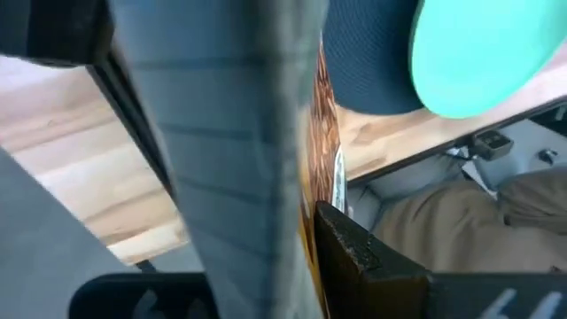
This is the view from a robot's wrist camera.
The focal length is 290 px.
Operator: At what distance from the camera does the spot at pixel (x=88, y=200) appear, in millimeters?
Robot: 342
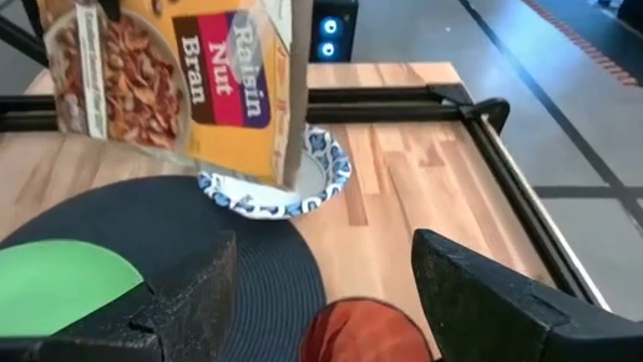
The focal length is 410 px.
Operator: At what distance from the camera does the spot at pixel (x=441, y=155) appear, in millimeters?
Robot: 594
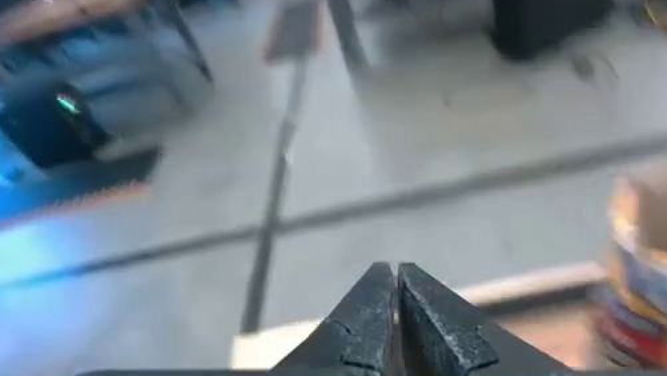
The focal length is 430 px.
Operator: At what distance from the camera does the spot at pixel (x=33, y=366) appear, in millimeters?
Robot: 1779
